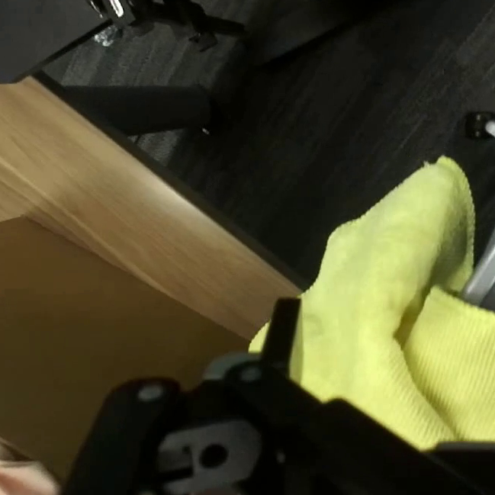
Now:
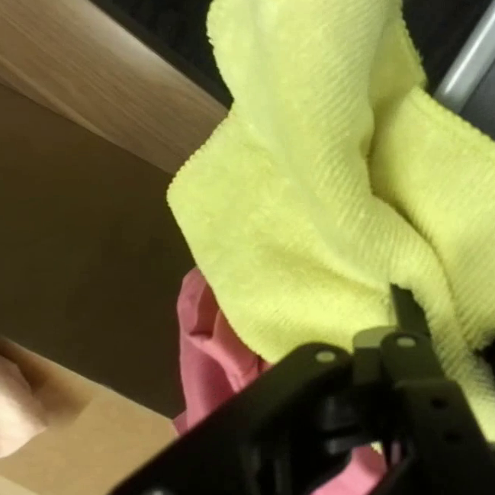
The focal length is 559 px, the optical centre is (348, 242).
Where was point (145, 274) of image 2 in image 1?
hidden
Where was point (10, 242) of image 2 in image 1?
[84, 391]
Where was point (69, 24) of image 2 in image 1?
[146, 200]
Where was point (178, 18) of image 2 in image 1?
[225, 181]
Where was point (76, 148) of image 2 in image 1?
[141, 303]
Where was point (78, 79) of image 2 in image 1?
[148, 244]
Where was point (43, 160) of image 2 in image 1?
[114, 315]
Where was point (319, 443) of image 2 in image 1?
on the gripper
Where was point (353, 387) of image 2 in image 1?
on the gripper
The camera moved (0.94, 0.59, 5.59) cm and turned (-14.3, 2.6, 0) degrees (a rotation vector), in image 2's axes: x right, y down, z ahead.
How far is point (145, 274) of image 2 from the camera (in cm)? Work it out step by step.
In image 1: hidden, so can't triangulate
Estimated depth ~ 44.8 cm
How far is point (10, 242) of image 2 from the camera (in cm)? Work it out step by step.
In image 1: (84, 391)
Lens distortion: small
With the camera's turn undone = (84, 391) rotated by (14.3, -2.6, 0) degrees = (62, 250)
Parallax in x = 62 - 10 = 52 px
Pixels from centre = 62 - 348 = -286 px
Depth = (focal length * move right - pixels from centre * move ahead) / parallax = (559 * 0.94 - (-286) * 5.59) / 52 = (525.46 - (-1598.74)) / 52 = 2124.2 / 52 = 40.8 cm
